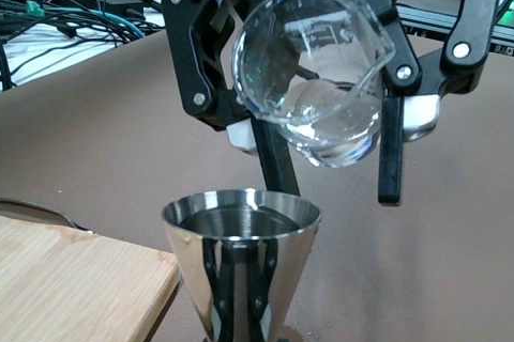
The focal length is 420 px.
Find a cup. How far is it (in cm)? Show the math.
Position in the image: (314, 47)
Opposite edges: (252, 10), (381, 116)
Size in the image = sqrt((381 - 252)^2 + (116 - 10)^2) = 167 px
Real size ≈ 6.5 cm
Depth = focal length * real size / size in the image = 420 * 6.5 / 167 = 16.3 cm
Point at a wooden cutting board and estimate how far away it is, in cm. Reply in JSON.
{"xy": [43, 313], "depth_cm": 20.9}
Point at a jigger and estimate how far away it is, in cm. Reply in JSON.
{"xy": [240, 242], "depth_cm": 10.4}
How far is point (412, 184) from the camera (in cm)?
41.1
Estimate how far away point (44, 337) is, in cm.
19.8
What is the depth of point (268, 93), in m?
0.16
